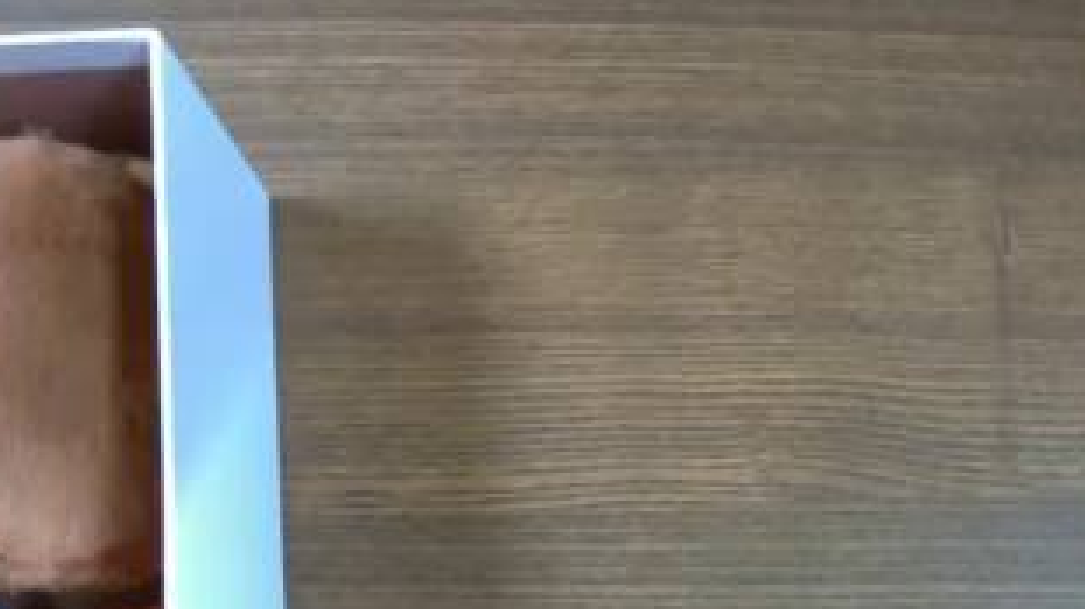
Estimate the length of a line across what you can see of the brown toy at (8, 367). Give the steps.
Actual size: about 9.8 cm
Endpoints: (8, 138), (8, 589)
Size in pixels = 589 - 138 = 451 px
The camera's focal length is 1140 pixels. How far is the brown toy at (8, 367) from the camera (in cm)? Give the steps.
Depth = focal length * actual size / size in pixels = 1140 * 9.8 / 451 = 24.8 cm
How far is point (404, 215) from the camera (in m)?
0.333
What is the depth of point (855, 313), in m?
0.335
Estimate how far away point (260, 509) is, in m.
0.284
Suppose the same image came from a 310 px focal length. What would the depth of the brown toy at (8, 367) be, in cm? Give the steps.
Depth = focal length * actual size / size in pixels = 310 * 9.8 / 451 = 6.7 cm
